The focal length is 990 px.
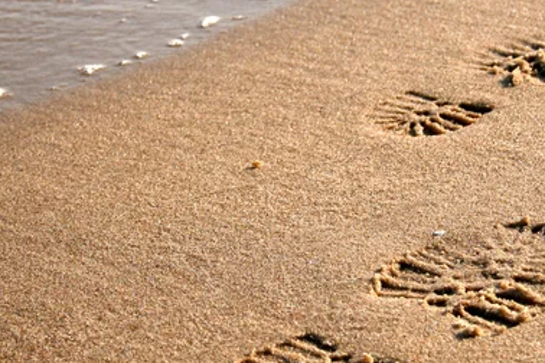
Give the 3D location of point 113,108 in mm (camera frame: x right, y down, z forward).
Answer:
(-571, -261, 3599)

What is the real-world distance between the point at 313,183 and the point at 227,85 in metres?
0.80

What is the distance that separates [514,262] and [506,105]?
0.89 metres

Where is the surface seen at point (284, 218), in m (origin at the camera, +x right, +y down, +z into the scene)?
(0.04, 0.11, 2.85)

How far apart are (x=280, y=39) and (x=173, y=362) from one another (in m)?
1.90

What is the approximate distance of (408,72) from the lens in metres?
3.57

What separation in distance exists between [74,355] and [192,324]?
0.95 ft

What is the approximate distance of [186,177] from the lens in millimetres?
3118

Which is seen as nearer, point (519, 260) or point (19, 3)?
point (519, 260)

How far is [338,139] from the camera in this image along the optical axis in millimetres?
3233

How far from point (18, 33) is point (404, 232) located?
2149mm

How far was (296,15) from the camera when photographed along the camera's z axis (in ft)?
13.6

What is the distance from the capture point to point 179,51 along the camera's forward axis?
3.97 meters

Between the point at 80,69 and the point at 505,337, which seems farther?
the point at 80,69

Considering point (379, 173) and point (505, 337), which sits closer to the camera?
point (505, 337)

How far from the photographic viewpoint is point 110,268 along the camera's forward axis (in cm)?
272

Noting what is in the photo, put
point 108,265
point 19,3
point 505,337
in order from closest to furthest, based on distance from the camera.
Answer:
1. point 505,337
2. point 108,265
3. point 19,3

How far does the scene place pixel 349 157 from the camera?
3124 millimetres

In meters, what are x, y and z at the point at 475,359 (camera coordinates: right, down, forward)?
(0.46, 0.41, 2.25)

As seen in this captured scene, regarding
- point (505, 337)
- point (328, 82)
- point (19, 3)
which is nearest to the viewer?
point (505, 337)

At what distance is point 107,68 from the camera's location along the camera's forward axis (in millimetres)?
3877

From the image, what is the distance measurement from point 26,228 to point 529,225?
4.76ft

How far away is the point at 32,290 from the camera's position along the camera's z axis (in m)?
2.67
